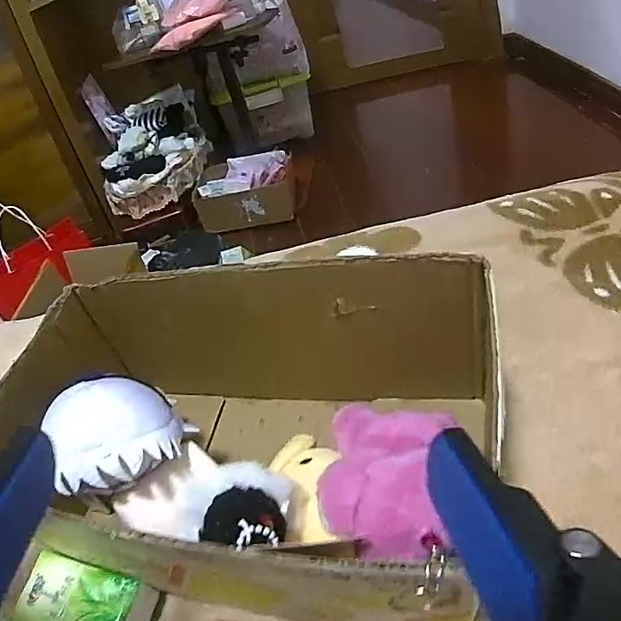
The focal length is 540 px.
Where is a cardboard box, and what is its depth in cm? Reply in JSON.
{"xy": [274, 201], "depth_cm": 125.9}
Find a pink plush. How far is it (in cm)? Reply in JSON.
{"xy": [375, 499], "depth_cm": 17.2}
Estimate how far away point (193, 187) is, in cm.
131.9
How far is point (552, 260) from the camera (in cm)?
35.0
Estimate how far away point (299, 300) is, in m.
0.276
